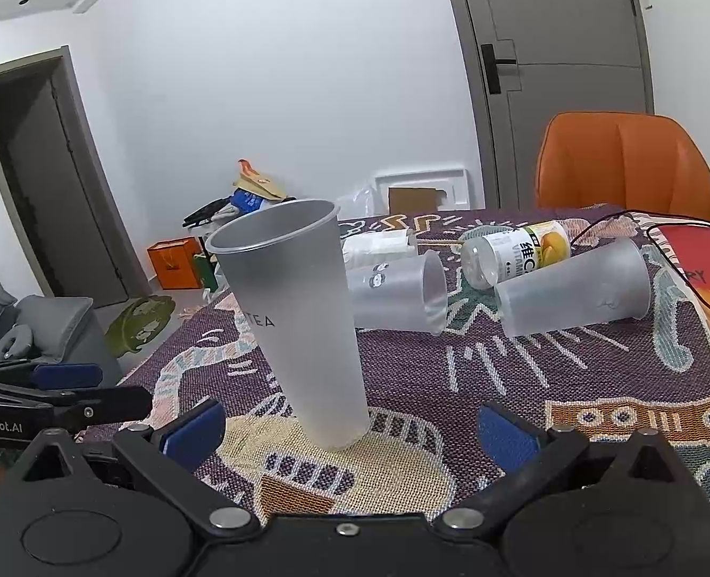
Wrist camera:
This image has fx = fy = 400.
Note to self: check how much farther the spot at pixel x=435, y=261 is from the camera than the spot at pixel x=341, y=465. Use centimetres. 12.1
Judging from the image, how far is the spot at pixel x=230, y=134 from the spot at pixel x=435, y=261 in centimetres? 203.3
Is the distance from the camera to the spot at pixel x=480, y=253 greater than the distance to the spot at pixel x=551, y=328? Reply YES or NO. YES
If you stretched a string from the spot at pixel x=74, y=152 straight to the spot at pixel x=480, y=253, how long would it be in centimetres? 291.3
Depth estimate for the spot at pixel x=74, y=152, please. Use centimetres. 218.5
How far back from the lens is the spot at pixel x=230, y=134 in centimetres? 207.1
